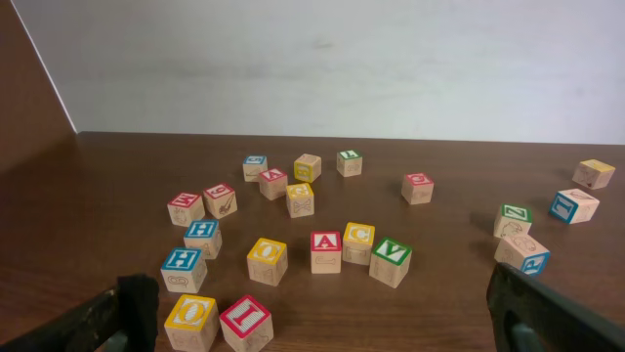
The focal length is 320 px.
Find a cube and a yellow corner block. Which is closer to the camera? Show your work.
Cube: at (183, 269), depth ~ 28.7 cm
Yellow corner block: at (189, 313), depth ~ 25.0 cm
Depths: 25.0 < 28.7
Answer: yellow corner block
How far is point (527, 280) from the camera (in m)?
0.077
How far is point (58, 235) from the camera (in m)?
0.381
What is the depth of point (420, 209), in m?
0.417
